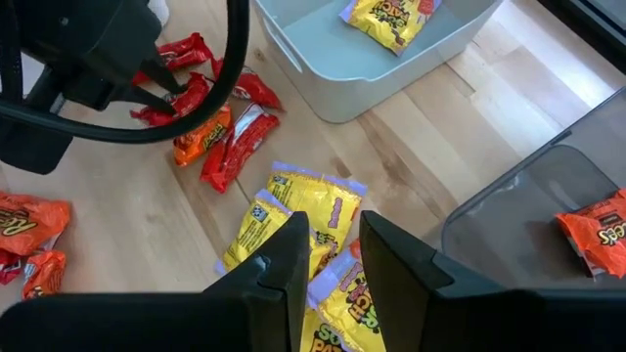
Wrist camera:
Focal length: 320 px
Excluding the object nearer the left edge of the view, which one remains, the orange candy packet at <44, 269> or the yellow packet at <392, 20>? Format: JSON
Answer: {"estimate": "the yellow packet"}
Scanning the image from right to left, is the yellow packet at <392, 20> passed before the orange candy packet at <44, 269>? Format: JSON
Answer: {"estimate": "yes"}
